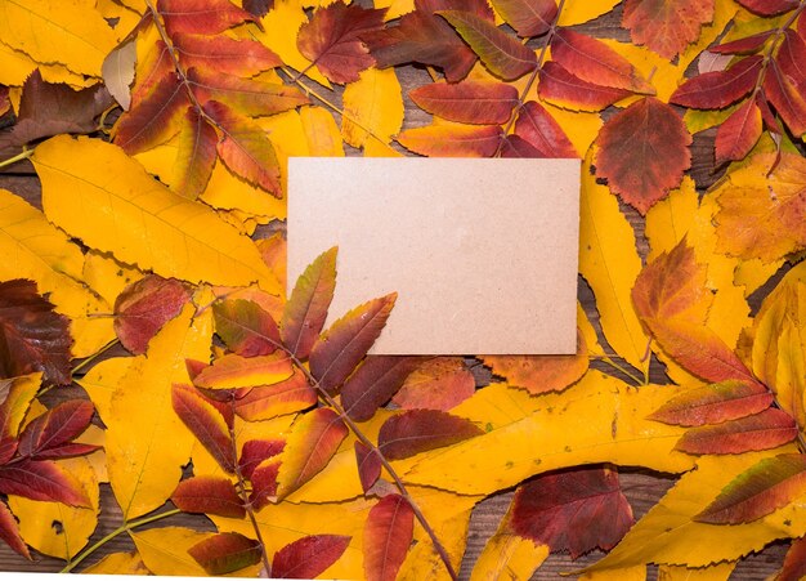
What's the range from the camera to the beige paper rectangle seen at 447,247 (cm)? Return JSON.
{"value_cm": 47.5}
What's the range from the camera to the leaf stem seen at 116,533 (cm)? Return JSON.
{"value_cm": 48.4}
What's the range from the camera to the yellow autumn leaf seen at 562,439 (cm)? Return JSON.
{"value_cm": 46.2}
What's the range from the camera to the red autumn leaf seen at 740,434 (cm)? Return JSON.
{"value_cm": 46.4}
What's the range from the camera to the brown leaf seen at 572,510 (cm)? Return JSON.
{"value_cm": 47.4}
What's the range from the camera to the surface at 618,325 (cm)? Return JSON.
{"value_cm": 48.0}
Report the point-to-point distance between the yellow autumn leaf seen at 562,439 and the brown leaf seen at 572,510. In cm, please. Return JSON.
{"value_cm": 3.6}
The leaf stem seen at 116,533 is how far from the beige paper rectangle seen at 447,247 (cm)? Return JSON.
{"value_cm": 20.0}
